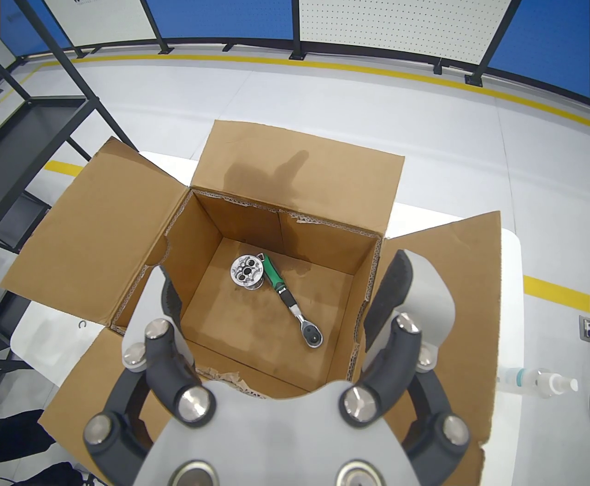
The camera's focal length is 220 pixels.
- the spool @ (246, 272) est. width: 57 mm
